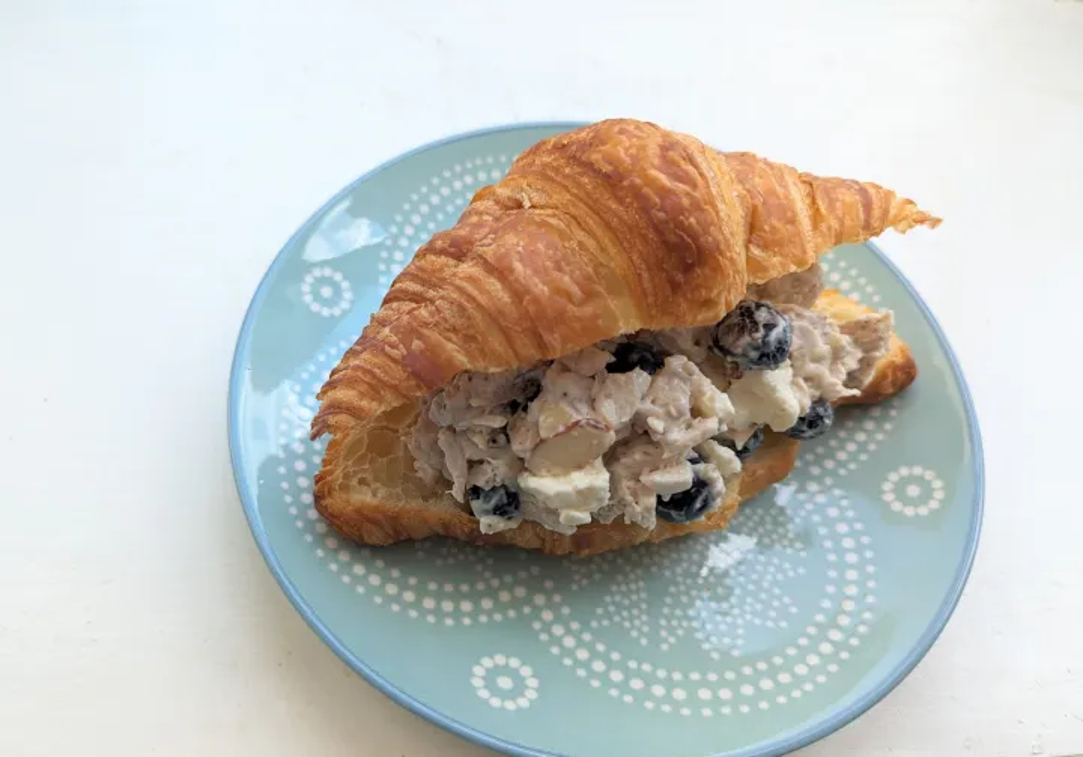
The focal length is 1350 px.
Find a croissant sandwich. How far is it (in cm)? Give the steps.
Location: (605, 349)
Endpoints: (316, 476), (934, 218)
Apparent size = sqrt((934 - 316)^2 + (476 - 218)^2) = 670 px
True size: about 16.0 cm
Depth = focal length * true size / apparent size = 1350 * 16.0 / 670 = 32.2 cm
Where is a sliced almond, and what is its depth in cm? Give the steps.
Location: (572, 447)
Endpoints: (527, 467), (611, 429)
Apparent size = sqrt((611 - 527)^2 + (467 - 429)^2) = 92 px
True size: about 2.2 cm
Depth = focal length * true size / apparent size = 1350 * 2.2 / 92 = 32.3 cm
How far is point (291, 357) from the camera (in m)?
0.354
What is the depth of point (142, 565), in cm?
34.0
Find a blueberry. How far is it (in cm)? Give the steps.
Location: (754, 336)
Endpoints: (712, 331), (791, 340)
Apparent size = sqrt((791 - 712)^2 + (340 - 331)^2) = 80 px
True size: about 2.0 cm
Depth = focal length * true size / apparent size = 1350 * 2.0 / 80 = 33.8 cm
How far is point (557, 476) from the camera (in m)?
0.320
